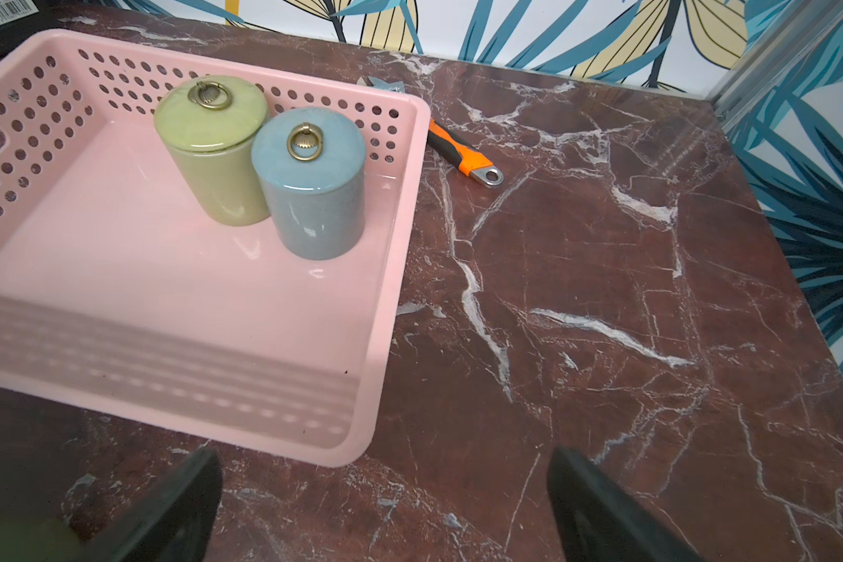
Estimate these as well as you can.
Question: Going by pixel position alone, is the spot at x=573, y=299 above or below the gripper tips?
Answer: Above

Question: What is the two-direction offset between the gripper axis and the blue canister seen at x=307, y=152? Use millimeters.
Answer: 52 millimeters left, 48 millimeters up

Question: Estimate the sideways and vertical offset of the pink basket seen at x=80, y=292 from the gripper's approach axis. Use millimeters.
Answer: 241 millimeters left, 51 millimeters down

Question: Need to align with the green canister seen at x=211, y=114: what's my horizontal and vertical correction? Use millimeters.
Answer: 121 millimeters left, 69 millimeters up

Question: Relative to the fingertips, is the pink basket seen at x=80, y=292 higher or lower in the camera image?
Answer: Higher

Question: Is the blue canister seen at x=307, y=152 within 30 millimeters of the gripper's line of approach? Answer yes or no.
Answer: No

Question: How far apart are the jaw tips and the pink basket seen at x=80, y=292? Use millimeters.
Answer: Roughly 301 millimeters

